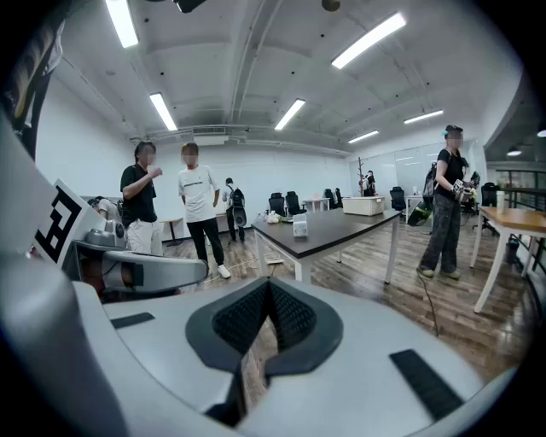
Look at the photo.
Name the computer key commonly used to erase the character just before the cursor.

Backspace

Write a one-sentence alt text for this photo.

A wide-angle view from a gripper shows people standing around tables in a bright room with a wood-look floor.

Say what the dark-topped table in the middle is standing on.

The wood-look floor

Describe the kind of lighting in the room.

Bright ceiling strip lights

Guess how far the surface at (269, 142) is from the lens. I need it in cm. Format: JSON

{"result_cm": 383}

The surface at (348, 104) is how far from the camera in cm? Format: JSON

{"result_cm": 286}

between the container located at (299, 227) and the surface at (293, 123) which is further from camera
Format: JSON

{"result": "surface at (293, 123)"}

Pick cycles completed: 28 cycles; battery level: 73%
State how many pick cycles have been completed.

28 cycles

